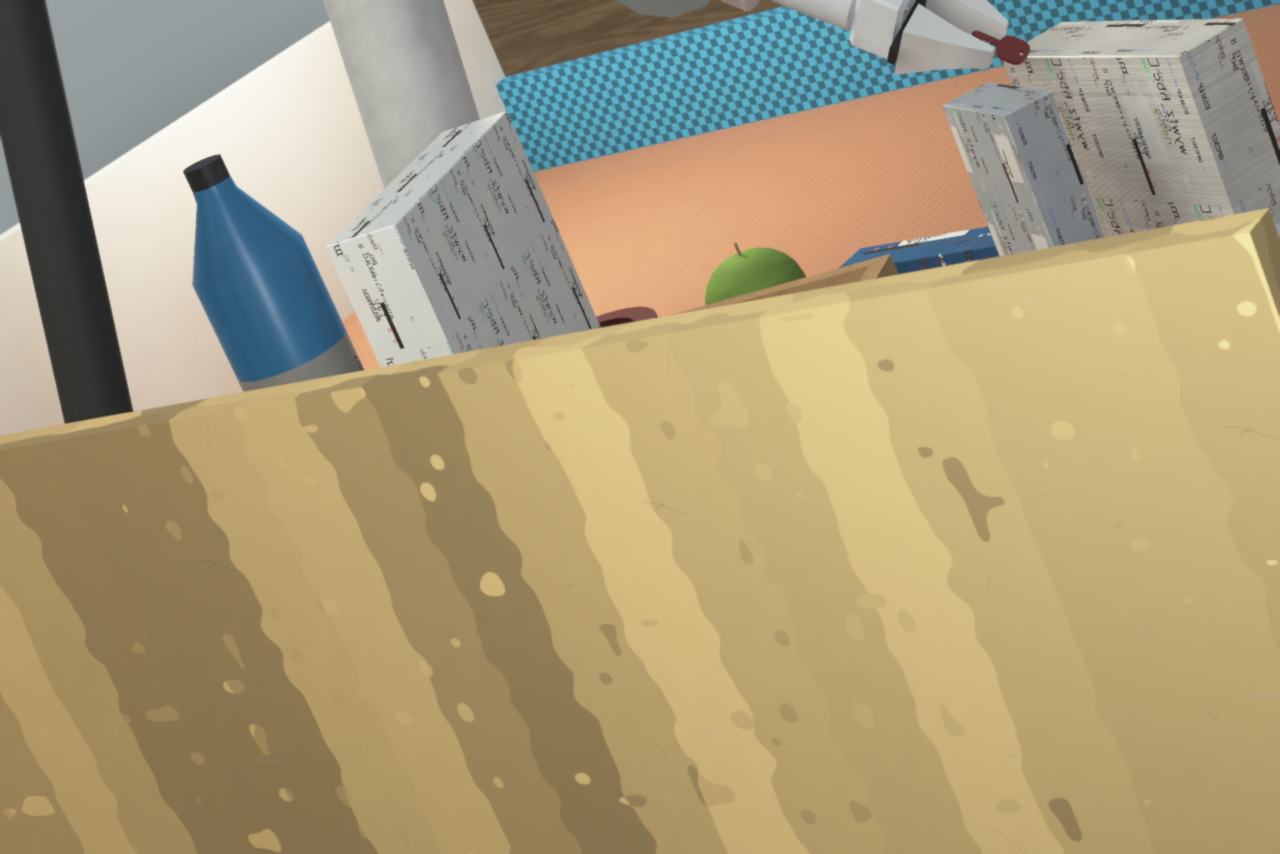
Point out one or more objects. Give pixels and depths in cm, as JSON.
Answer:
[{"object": "box", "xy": [1161, 118], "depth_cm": 194.2}]

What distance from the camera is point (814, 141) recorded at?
2.75 m

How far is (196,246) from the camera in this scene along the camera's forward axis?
2126 millimetres

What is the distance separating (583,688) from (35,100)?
31.29 inches

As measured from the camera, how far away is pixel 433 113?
205.6cm

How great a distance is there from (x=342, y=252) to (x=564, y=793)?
54.4 cm

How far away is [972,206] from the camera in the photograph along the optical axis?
237.5 centimetres

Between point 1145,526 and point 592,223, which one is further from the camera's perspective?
point 592,223

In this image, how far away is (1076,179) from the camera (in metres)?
1.91

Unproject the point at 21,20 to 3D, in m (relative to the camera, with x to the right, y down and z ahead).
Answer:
(-0.402, -0.264, 1.911)

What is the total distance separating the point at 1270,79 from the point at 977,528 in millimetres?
1317

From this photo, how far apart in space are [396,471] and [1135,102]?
2.698 ft

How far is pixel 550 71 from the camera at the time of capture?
9.881 ft

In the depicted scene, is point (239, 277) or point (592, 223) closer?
point (239, 277)

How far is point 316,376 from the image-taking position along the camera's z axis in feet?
7.00

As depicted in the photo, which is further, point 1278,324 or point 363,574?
point 363,574

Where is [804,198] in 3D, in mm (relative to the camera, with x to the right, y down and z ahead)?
(145, -202, 2591)

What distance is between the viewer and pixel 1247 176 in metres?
1.93
